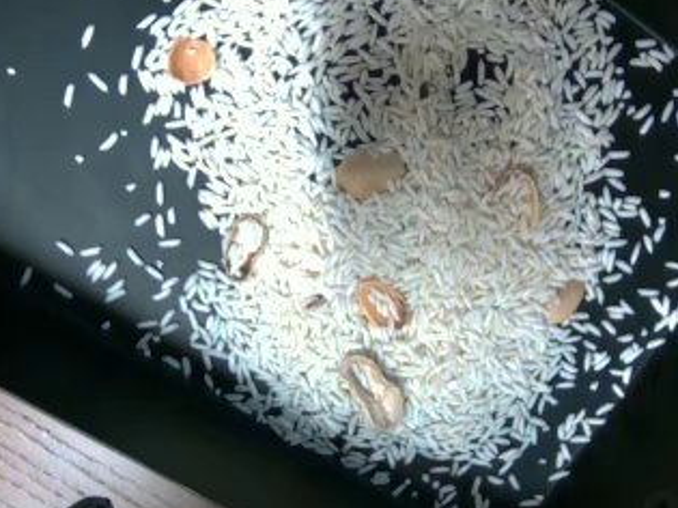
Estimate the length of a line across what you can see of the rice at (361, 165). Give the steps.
Real size ~ 18.2 cm
Endpoints: (146, 17), (639, 356)
Size in the image = sqrt((639 - 146)**2 + (356 - 17)**2) = 598 px
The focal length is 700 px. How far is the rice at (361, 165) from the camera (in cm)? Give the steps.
Distance from the camera = focal length * real size / size in the image = 700 * 18.2 / 598 = 21.3 cm
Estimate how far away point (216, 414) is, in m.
0.219
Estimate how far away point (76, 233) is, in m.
0.206
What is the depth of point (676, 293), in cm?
22.4
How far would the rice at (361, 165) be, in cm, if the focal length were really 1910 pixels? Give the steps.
Distance from the camera = focal length * real size / size in the image = 1910 * 18.2 / 598 = 58.1 cm
